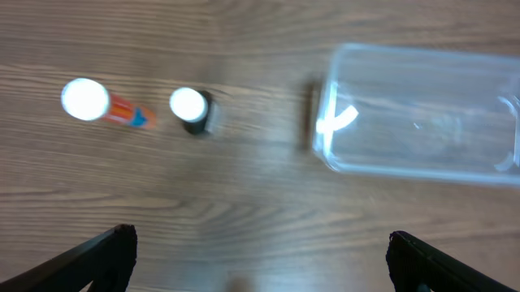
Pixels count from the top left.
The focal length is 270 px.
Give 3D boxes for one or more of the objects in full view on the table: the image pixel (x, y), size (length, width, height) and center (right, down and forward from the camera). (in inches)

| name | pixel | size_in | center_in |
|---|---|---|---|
| orange bottle with white cap | [84, 99] | [1.4, 1.3, 5.4] | [-5.9, -1.5, 11.2] |

